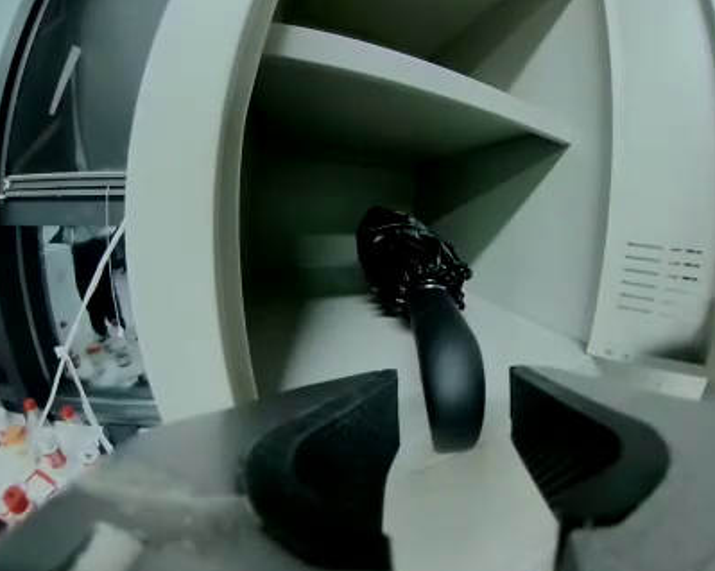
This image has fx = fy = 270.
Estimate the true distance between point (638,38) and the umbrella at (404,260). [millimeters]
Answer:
278 millimeters
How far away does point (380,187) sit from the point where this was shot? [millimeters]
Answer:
484 millimeters
